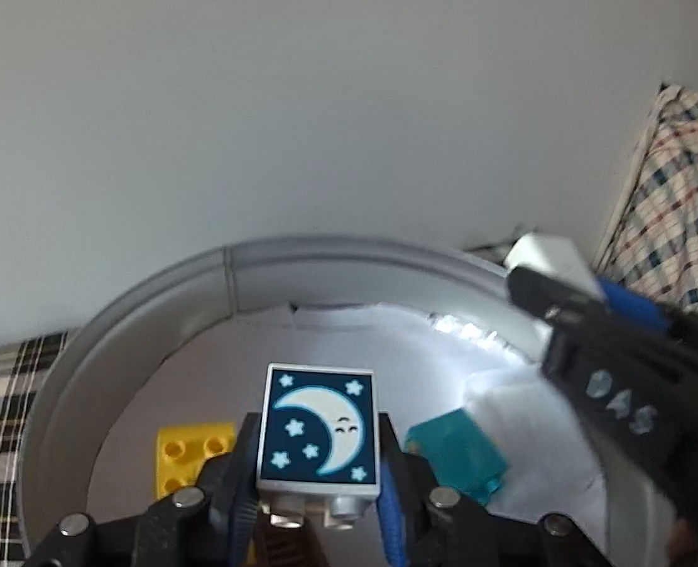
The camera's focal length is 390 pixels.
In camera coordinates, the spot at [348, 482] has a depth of 0.085 metres.
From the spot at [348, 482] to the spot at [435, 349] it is 0.170 metres.
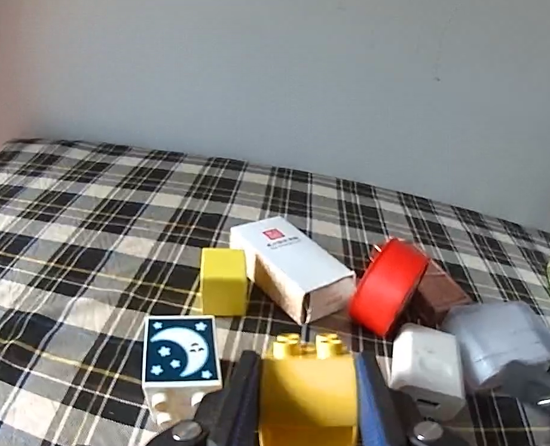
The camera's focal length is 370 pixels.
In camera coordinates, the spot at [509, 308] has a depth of 0.210 metres.
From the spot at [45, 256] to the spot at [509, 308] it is 0.326 metres.
